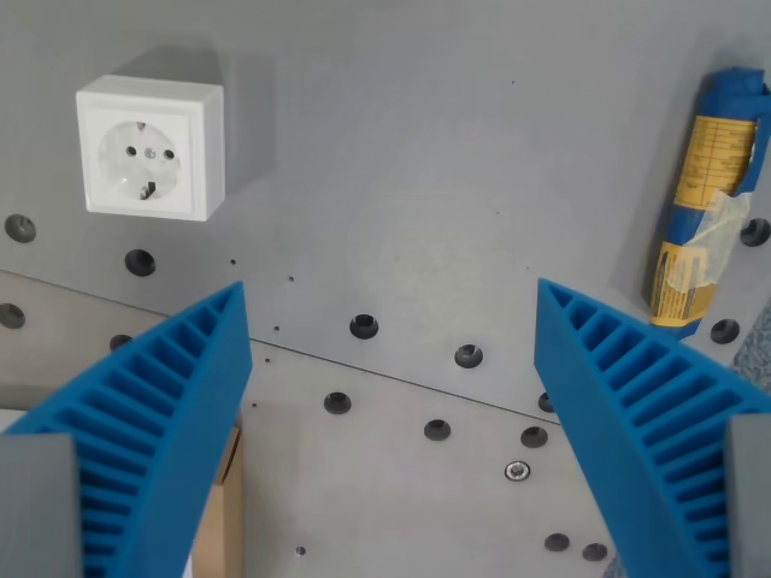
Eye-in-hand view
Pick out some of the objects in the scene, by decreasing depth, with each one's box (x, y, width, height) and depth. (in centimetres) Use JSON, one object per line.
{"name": "cardboard box", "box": [192, 427, 51, 151], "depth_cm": 46.0}
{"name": "blue plastic bag roll", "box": [651, 69, 120, 269], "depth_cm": 38.3}
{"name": "white power socket", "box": [76, 76, 149, 144], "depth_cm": 37.5}

